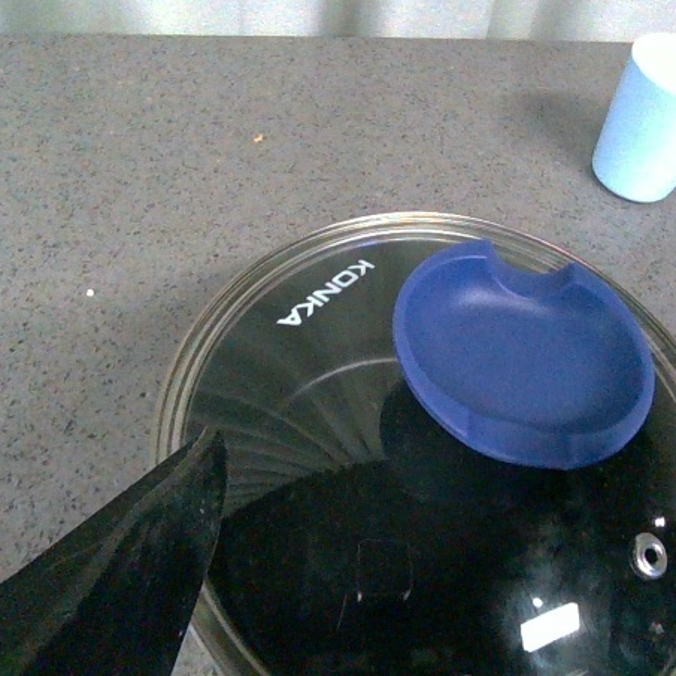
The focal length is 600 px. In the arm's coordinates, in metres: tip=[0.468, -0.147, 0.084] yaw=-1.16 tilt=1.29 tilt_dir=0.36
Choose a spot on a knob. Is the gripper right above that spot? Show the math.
Knob: at (523, 351)
Going straight down, the gripper lands at: (353, 665)
Offset right in the image ≈ 0.020 m
Offset up in the image ≈ 0.037 m
Image right, in the arm's axes = (cos(yaw), sin(yaw)) = (cos(-1.16), sin(-1.16)) = (0.399, -0.917)
Image up, in the arm's axes = (-sin(yaw), cos(yaw)) = (0.917, 0.399)
Move = offset right · image right + offset up · image up = 0.020 · (0.399, -0.917) + 0.037 · (0.917, 0.399) = (0.042, -0.004) m
Goal = tip + move = (0.468, -0.147) + (0.042, -0.004) = (0.510, -0.151) m
Distance to move = √(0.042² + (-0.004)²) = 0.042 m
Lined up (within 0.02 m)? 0.042 ≥ 0.02, so no
